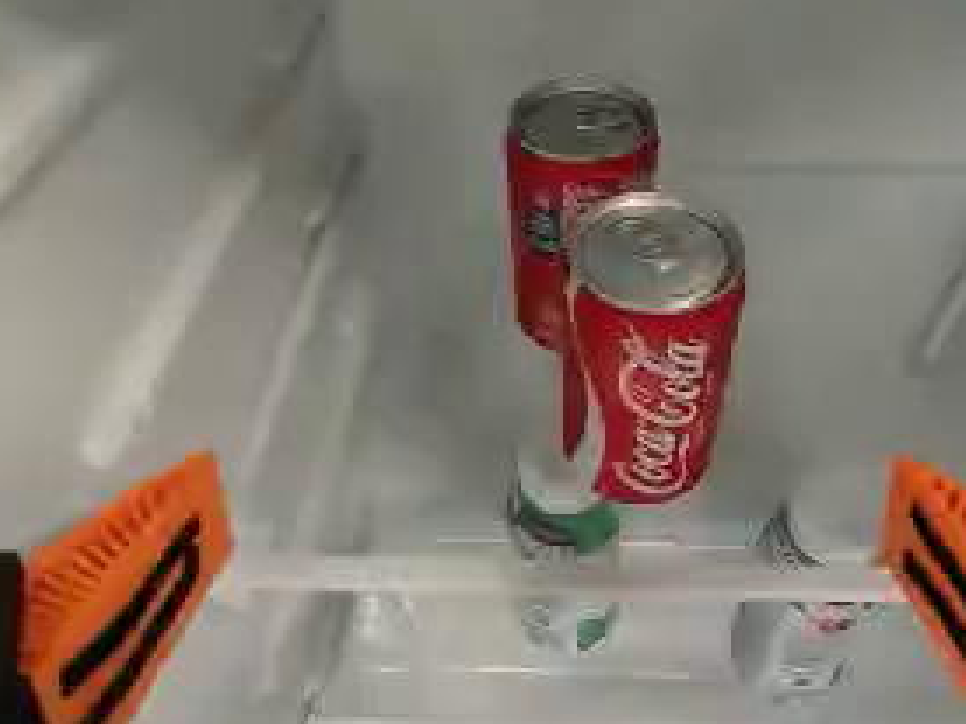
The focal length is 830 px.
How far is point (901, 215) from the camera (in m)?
0.50
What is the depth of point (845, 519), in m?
0.34
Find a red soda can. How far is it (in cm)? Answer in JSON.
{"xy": [656, 274], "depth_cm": 25.0}
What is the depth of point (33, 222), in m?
0.20
